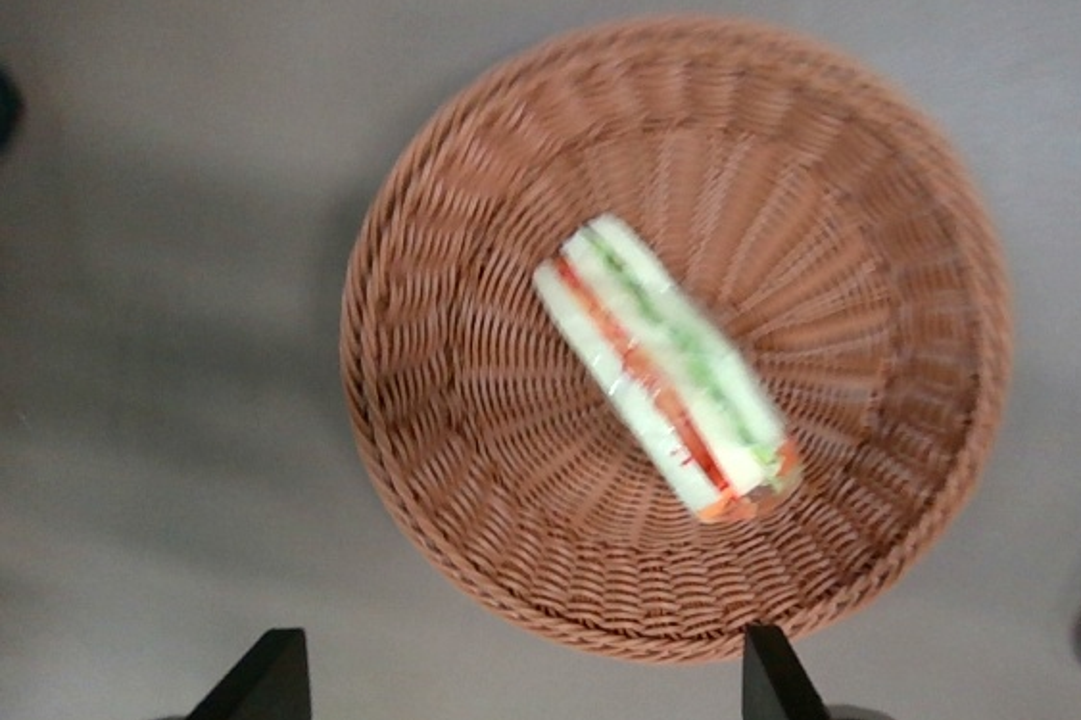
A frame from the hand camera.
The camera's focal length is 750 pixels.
The basket seen at (792, 189) is roughly 28.7 centimeters across.
Seen from the camera, the basket seen at (792, 189) lies at a depth of 33.9 centimeters.
